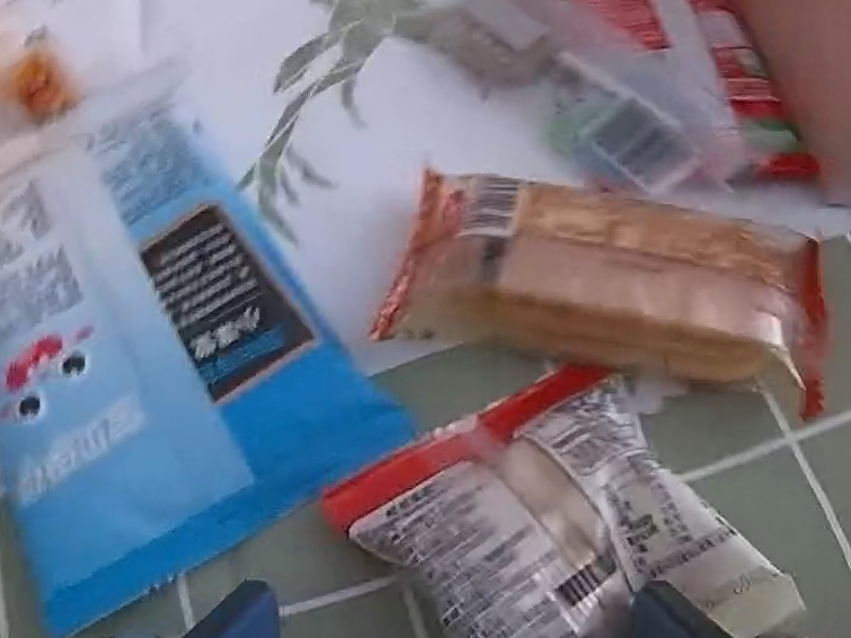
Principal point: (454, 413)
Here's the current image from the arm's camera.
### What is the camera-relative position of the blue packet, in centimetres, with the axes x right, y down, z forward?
(-7.0, -0.5, 18.6)

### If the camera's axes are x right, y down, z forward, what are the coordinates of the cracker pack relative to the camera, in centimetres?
(3.8, -2.5, 18.4)

